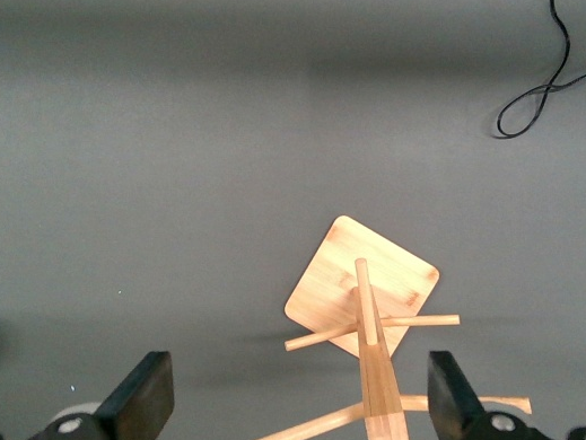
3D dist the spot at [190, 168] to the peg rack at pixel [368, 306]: 360 millimeters.
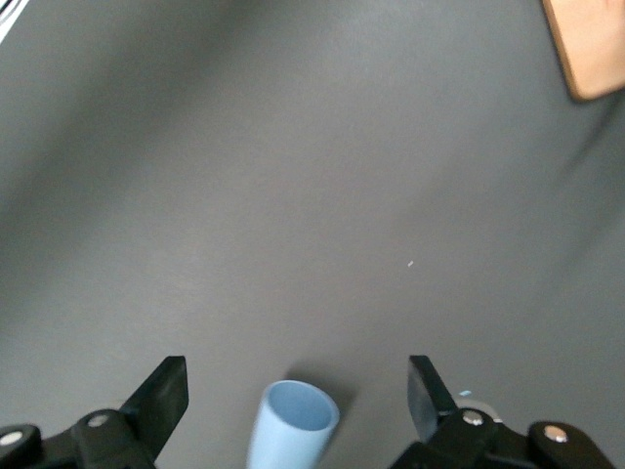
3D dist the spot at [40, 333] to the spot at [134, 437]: 451 millimeters.
